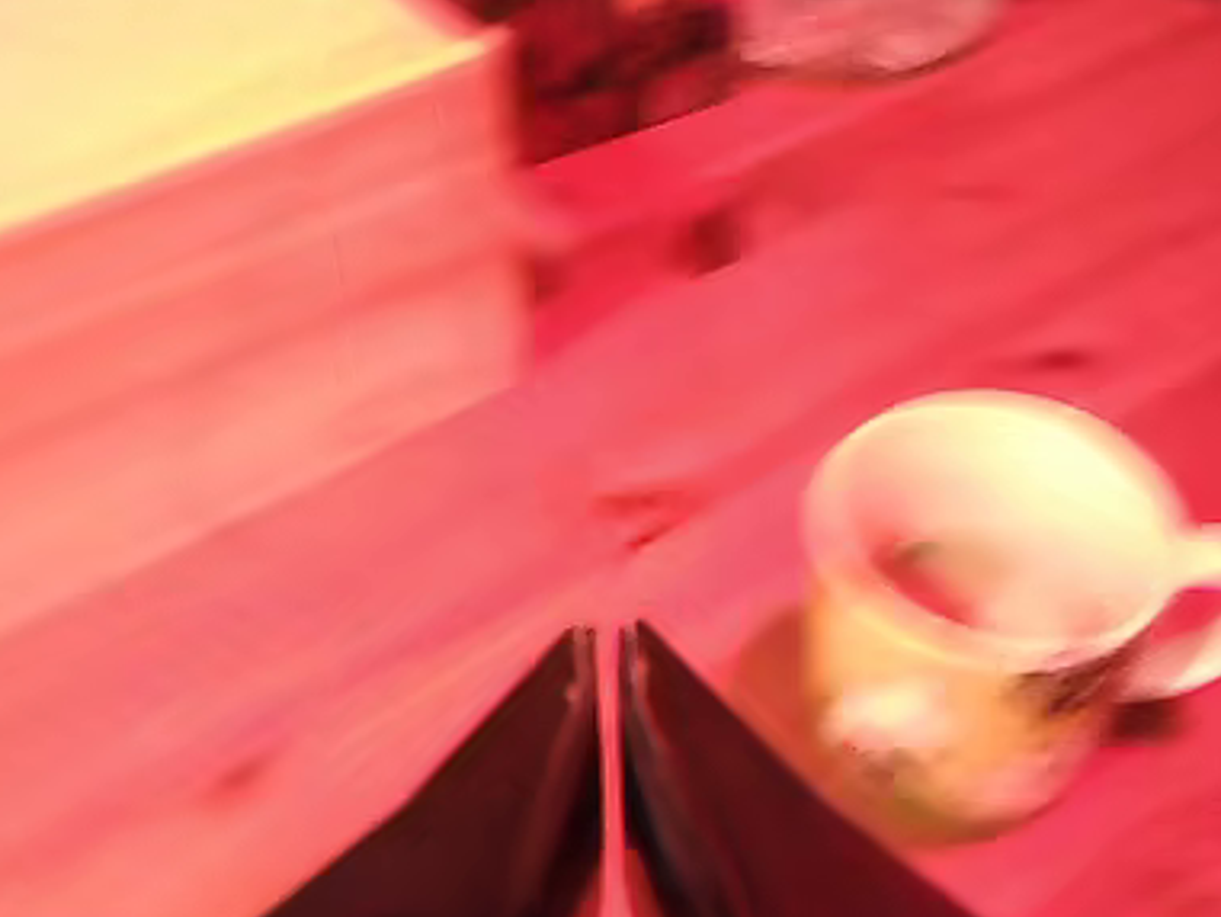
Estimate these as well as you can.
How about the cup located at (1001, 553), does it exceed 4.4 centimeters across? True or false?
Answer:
True.
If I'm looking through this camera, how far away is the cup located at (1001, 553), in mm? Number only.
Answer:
393
